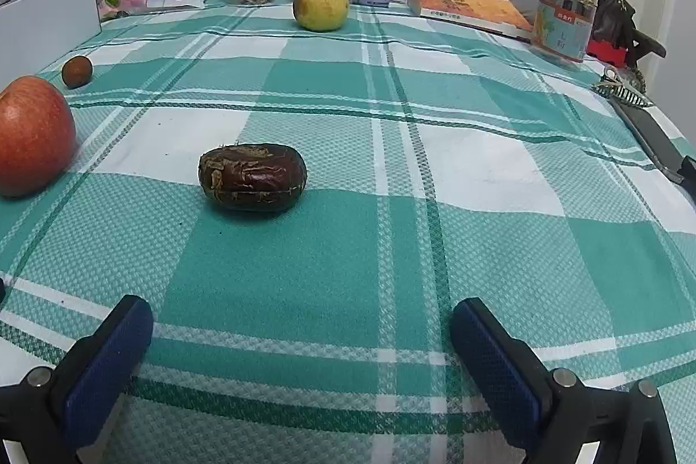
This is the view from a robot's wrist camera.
Operator: Is it true that the orange book is anywhere but the left half of the image?
Robot: yes
Operator: If someone said the orange book is nearer the camera than the apple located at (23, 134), would they be wrong or right?
Robot: wrong
Operator: Should the photographer's focus distance for the apple be set farther or nearer compared with that for the orange book?
Robot: nearer
Operator: To push the dark brown wrinkled fruit located at (261, 177) away from the orange book, should I put my hand on the right or left side of the dark brown wrinkled fruit located at (261, 177), as seen from the camera?
Robot: right
Operator: To move the apple toward the middle of the image, do I slide it right or left?
Robot: right
Operator: Suppose a light puff of air blows the apple slightly toward the camera's left. Do the apple and the dark brown wrinkled fruit located at (261, 177) end up further apart or closer together?
Robot: further apart
